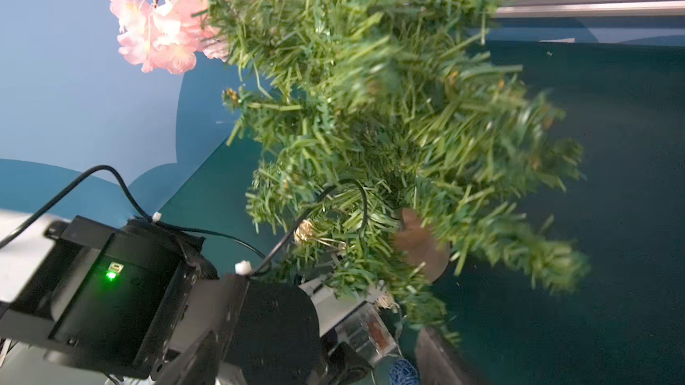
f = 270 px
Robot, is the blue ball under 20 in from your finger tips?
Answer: Yes
